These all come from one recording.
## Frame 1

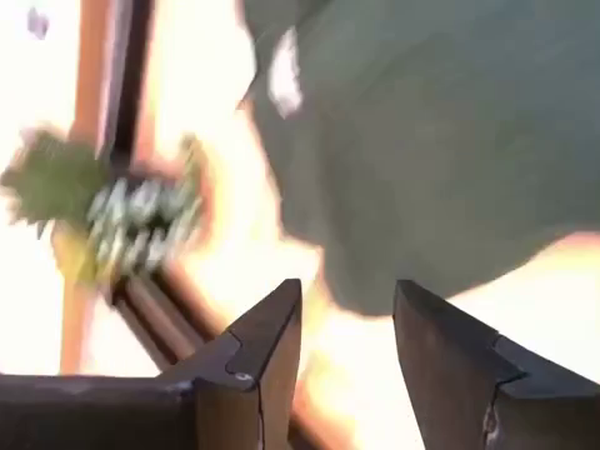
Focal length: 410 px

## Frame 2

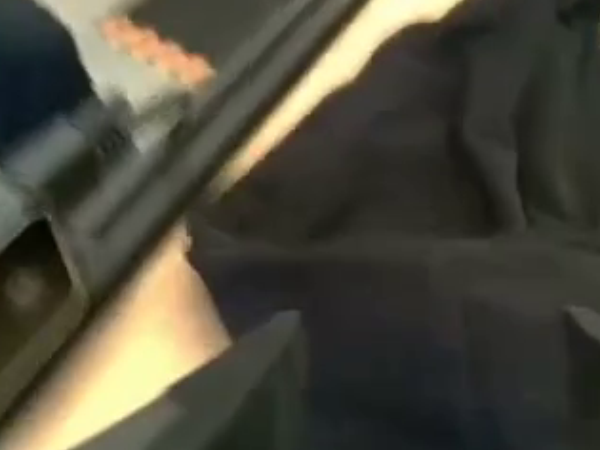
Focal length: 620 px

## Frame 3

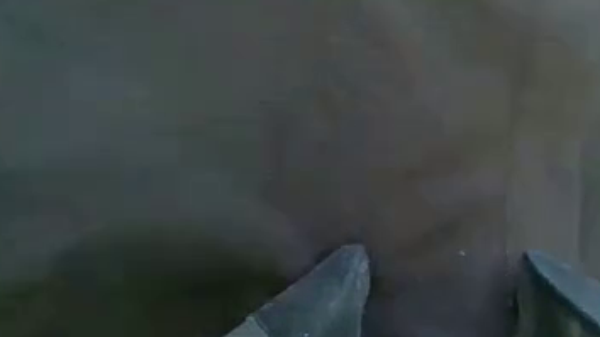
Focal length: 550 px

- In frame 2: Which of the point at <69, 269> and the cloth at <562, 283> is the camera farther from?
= cloth at <562, 283>
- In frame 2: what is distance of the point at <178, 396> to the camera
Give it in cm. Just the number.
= 7.4
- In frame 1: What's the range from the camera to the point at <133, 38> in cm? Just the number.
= 31.1
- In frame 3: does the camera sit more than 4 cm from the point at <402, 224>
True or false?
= true
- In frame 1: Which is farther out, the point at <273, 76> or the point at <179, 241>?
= point at <179, 241>
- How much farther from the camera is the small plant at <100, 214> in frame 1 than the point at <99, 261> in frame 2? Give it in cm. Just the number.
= 7.1
